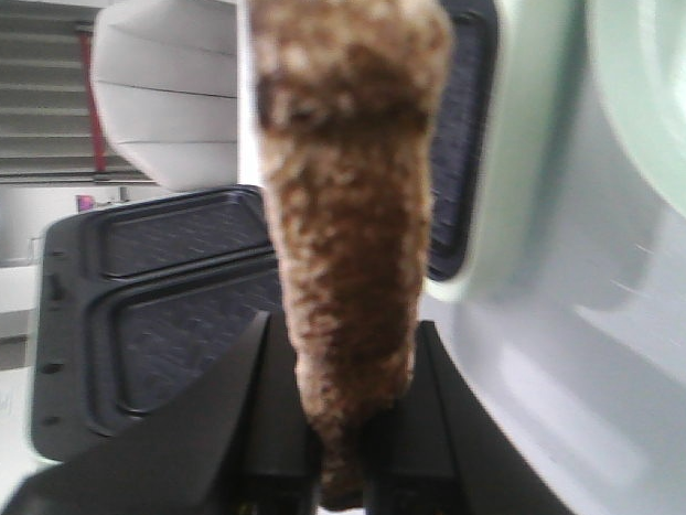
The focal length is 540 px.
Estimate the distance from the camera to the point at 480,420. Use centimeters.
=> 8.3
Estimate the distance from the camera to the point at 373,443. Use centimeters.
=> 8.1
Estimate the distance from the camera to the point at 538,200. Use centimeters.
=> 27.9
